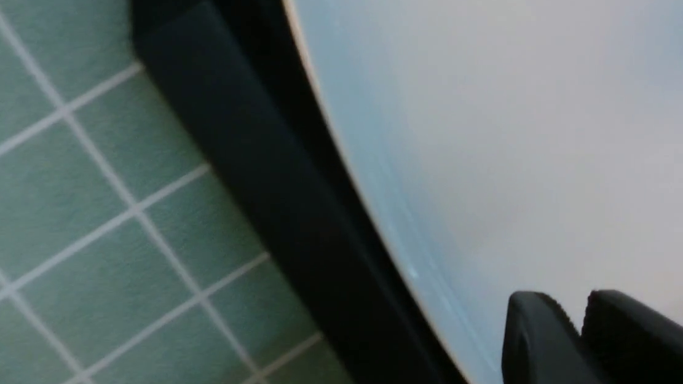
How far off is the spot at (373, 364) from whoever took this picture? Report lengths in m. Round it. Roughly 0.18 m from the viewpoint.
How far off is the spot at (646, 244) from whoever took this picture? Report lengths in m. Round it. Roughly 0.21 m from the viewpoint.
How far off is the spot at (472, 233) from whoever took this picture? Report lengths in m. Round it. Roughly 0.20 m from the viewpoint.
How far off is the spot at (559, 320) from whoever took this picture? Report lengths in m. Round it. Roughly 0.10 m from the viewpoint.
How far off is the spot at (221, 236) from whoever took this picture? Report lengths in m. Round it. Roughly 0.19 m from the viewpoint.
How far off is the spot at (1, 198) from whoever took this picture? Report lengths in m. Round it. Roughly 0.18 m from the viewpoint.
